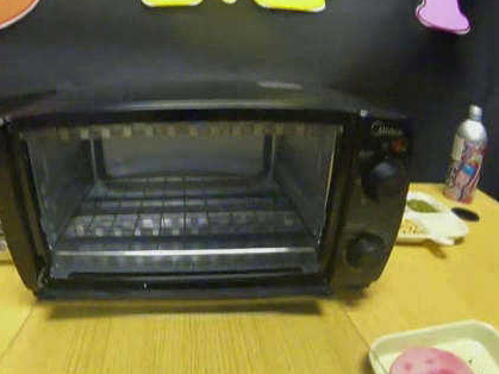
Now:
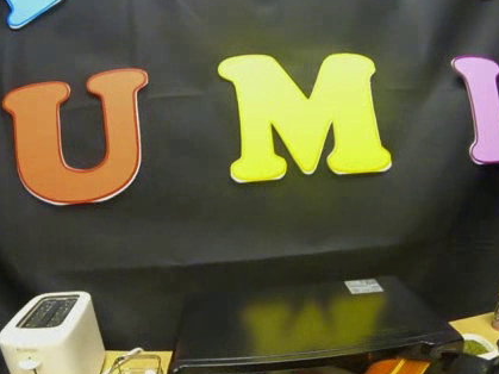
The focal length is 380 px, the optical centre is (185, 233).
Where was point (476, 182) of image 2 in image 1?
[424, 47]
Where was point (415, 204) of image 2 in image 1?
[350, 49]
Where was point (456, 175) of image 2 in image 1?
[400, 33]
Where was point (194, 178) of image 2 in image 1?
[101, 3]
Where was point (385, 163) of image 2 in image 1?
[317, 4]
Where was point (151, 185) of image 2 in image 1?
[53, 11]
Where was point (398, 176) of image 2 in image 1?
[332, 21]
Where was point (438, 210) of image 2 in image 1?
[379, 64]
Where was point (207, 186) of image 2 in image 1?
[114, 11]
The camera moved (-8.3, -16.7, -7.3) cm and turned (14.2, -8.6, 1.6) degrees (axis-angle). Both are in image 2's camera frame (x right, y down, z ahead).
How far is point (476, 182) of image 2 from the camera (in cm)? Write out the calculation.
In image 1: (424, 47)
Lens distortion: too large to triangulate
Depth ~ 63.8 cm
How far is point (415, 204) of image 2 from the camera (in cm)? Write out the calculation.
In image 1: (350, 49)
Lens distortion: too large to triangulate
Depth ~ 65.9 cm
